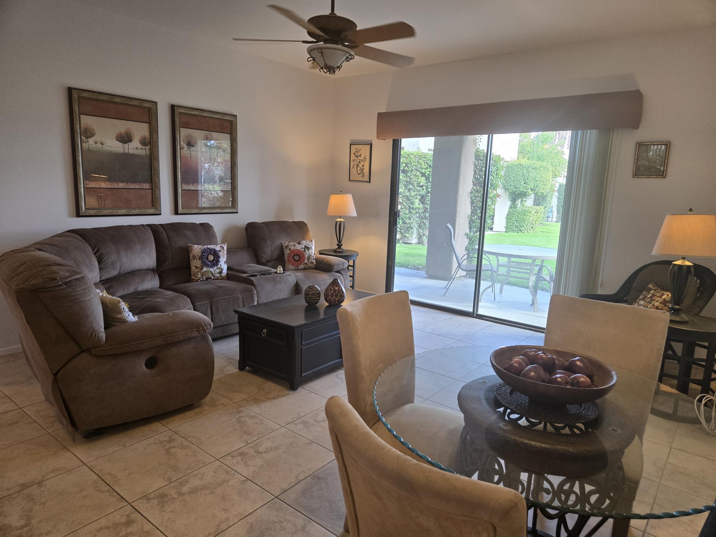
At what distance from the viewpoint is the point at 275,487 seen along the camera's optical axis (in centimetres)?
215

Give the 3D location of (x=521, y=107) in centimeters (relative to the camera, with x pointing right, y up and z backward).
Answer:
(163, 160, -450)

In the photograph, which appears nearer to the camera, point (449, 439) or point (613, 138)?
point (449, 439)

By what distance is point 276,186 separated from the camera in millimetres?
5582

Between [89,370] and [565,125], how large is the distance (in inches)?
168

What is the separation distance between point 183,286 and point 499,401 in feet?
10.5

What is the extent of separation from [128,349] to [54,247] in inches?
50.0

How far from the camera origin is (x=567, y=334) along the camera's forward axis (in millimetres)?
2223

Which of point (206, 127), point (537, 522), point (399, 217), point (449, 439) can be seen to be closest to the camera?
point (449, 439)

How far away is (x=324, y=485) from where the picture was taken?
217 centimetres

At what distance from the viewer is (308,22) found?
98.1 inches

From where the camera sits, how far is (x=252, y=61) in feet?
16.7

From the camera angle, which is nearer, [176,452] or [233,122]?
[176,452]

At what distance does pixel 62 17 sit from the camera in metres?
3.61

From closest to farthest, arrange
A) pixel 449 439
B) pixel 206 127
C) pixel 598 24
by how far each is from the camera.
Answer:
pixel 449 439, pixel 598 24, pixel 206 127

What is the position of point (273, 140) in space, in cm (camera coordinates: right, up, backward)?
(-102, 155, -548)

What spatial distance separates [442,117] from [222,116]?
94.4 inches

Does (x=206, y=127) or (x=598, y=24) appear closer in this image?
(x=598, y=24)

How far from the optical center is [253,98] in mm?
5168

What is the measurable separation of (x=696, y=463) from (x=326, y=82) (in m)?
5.74

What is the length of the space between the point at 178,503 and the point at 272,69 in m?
4.74

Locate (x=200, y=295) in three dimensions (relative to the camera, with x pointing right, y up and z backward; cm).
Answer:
(-135, -23, -386)

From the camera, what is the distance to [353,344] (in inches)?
73.4
